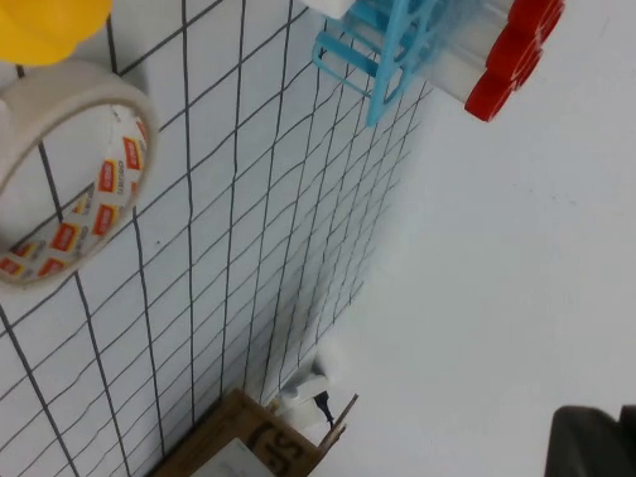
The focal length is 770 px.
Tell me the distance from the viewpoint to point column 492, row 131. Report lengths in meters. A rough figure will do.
about 0.77 m
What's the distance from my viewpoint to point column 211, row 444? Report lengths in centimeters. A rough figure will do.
about 74 cm
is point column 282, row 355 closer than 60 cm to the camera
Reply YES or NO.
NO
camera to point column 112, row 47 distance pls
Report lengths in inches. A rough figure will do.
about 11 in
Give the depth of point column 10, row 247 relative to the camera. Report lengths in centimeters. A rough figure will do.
about 31 cm
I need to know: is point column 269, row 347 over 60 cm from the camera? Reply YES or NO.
YES
